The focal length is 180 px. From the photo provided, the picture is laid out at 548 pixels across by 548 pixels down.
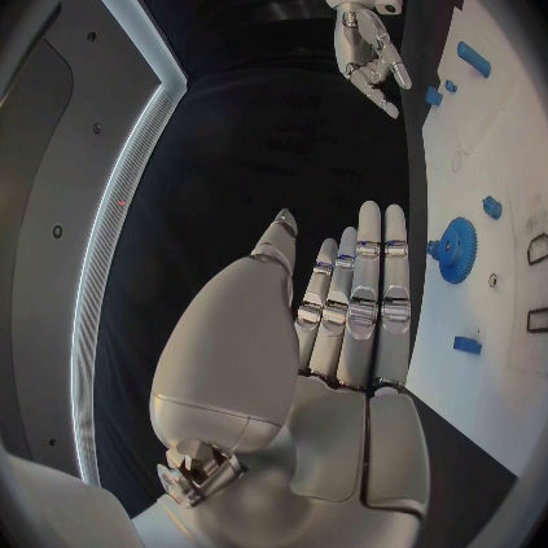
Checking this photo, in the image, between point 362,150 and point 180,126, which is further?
point 180,126

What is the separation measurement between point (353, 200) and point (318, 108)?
0.44 m

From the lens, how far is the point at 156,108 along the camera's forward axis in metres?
1.03

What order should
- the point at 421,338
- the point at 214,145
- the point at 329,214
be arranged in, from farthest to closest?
the point at 214,145, the point at 329,214, the point at 421,338

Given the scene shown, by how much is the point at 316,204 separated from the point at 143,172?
1253 millimetres

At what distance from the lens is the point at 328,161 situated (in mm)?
613

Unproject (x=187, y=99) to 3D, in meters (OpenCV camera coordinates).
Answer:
(-0.701, -1.133, 1.051)

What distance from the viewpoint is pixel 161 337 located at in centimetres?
68.1

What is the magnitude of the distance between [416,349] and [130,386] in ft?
3.81

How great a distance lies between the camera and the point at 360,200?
0.55 m

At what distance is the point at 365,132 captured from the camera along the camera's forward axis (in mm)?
589

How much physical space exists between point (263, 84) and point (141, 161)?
39.17 inches

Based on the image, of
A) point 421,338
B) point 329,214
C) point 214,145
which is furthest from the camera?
point 214,145

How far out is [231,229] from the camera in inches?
26.54

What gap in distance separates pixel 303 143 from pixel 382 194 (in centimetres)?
36.1

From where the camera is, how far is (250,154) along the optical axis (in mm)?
719

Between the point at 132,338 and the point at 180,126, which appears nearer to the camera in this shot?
the point at 132,338

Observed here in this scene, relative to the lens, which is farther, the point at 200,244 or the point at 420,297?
the point at 200,244

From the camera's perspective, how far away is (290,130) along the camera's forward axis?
68.8 cm

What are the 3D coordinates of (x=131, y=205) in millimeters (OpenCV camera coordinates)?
(-1000, -384, 961)

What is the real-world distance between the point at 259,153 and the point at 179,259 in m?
0.52

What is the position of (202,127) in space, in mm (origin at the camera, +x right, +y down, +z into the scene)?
(-430, -708, 875)

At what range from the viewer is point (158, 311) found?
2.320 feet
